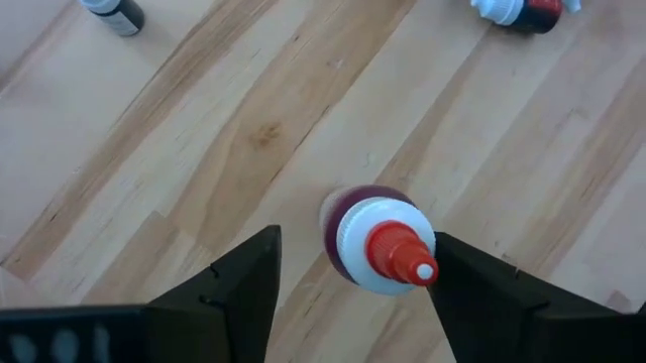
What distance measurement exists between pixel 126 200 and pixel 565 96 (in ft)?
0.866

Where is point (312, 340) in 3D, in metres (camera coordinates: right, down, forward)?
(-0.008, 0.091, 0.191)

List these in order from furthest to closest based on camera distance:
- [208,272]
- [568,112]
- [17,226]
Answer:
[568,112]
[17,226]
[208,272]

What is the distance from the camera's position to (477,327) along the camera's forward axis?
0.075 metres

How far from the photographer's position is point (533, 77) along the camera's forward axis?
196mm

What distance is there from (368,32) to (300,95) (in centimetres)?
5.3

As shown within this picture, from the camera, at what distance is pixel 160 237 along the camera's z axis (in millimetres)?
178

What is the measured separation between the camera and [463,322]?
0.081 m

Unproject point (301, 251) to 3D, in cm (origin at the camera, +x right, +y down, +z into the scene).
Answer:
(-1.4, 3.8, 18.7)

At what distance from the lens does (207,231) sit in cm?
18.0

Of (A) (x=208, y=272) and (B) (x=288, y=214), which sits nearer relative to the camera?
(A) (x=208, y=272)

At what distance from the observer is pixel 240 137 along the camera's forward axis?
0.179 m

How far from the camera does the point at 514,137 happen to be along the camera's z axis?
19.7 centimetres

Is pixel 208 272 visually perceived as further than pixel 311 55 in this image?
No

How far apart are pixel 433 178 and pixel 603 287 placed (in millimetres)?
138

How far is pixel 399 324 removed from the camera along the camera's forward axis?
19.6cm
